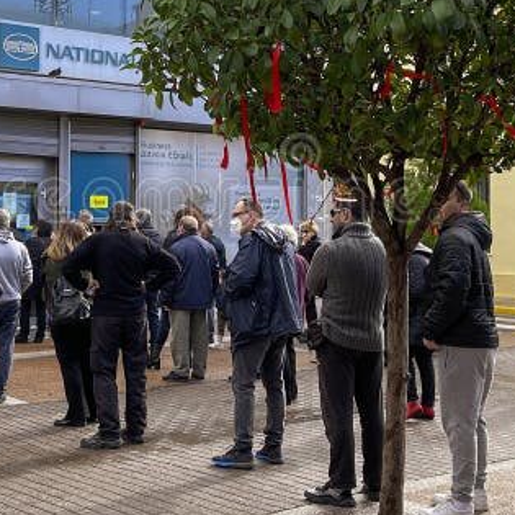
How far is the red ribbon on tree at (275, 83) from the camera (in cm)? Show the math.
Edge pixels: (274, 44), (274, 114)
Actual span ≈ 31.0 cm
Span in pixels = 114 - 44 = 70 px
Focal length ≈ 1060 px
Depth = focal length × actual span / span in pixels = 1060 × 31.0 / 70 = 469.4 cm
